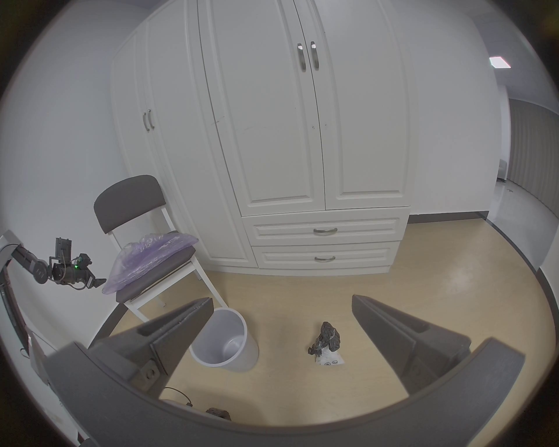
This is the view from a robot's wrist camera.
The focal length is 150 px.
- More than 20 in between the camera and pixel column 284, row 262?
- Yes
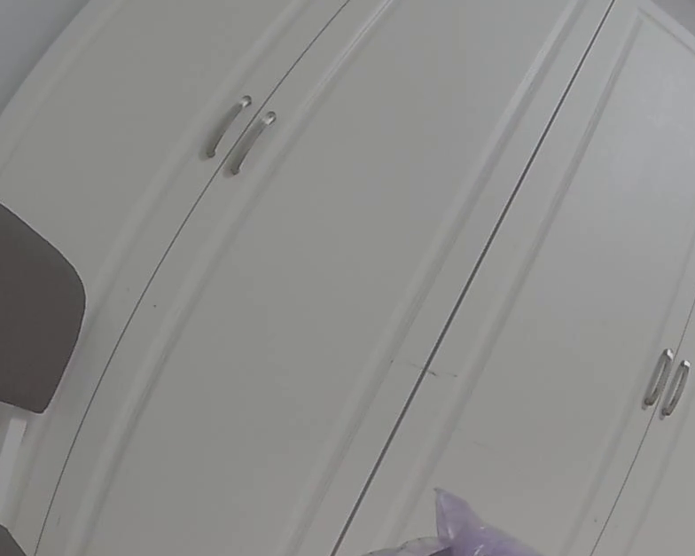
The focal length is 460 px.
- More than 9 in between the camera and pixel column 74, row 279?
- Yes
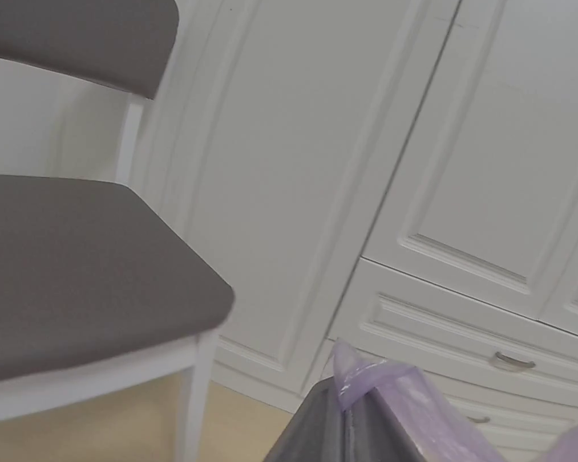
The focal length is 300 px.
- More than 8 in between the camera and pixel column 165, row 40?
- Yes
